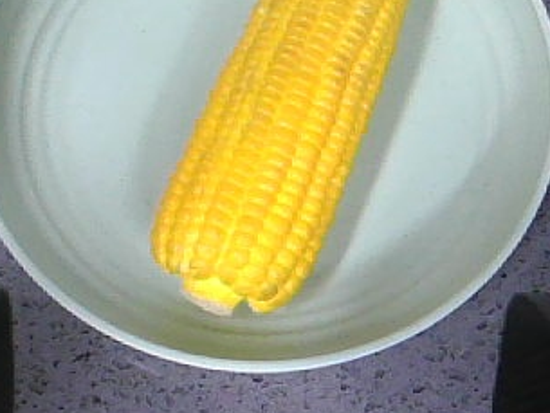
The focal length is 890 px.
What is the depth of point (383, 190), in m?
0.300
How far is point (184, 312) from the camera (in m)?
0.276
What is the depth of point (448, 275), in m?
0.278
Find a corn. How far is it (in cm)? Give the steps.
Location: (253, 193)
Opposite edges: (242, 36), (377, 91)
Apparent span = sqrt((377 - 242)^2 + (91 - 36)^2) = 146 px
Real span ≈ 4.5 cm
Depth = focal length * real span / apparent span = 890 * 4.5 / 146 = 27.4 cm
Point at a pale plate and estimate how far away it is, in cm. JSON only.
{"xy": [112, 17], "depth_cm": 32.3}
